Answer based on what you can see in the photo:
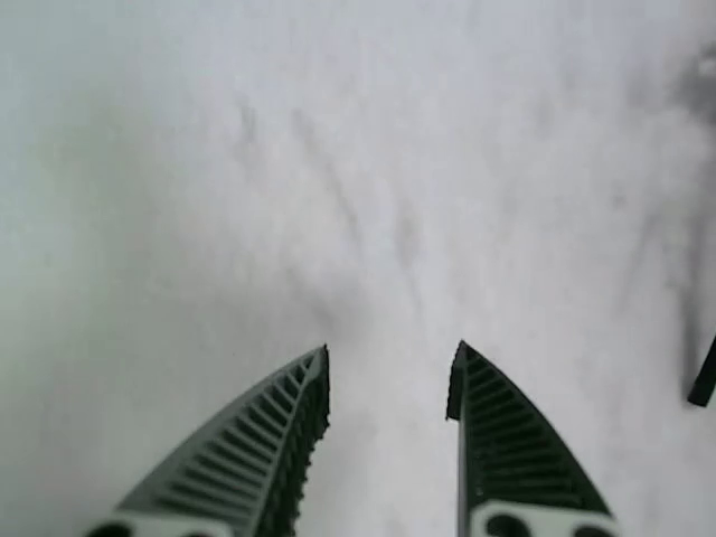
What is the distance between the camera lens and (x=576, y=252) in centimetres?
15.0

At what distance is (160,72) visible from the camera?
0.544 feet

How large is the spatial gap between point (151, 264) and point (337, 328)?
0.208 feet

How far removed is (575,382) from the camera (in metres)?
0.15

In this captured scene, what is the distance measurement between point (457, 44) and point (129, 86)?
0.346ft

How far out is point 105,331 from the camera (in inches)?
6.49

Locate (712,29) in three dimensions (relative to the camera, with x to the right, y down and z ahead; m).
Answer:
(0.107, -0.068, 0.147)

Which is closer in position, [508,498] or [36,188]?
[508,498]

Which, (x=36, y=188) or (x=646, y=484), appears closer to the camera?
(x=646, y=484)

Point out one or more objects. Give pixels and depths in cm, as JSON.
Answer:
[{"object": "worktop", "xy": [225, 168], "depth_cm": 16.3}]

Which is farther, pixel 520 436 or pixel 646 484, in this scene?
pixel 646 484

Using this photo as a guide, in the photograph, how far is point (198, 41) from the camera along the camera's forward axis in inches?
6.48

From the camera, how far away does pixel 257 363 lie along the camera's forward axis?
0.16 meters

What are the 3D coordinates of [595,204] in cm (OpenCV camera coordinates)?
(7.3, -1.7, 15.0)

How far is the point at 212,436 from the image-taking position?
94 millimetres

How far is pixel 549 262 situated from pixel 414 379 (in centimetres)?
5.3

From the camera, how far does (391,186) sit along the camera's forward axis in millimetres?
157

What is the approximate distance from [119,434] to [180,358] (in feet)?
0.10
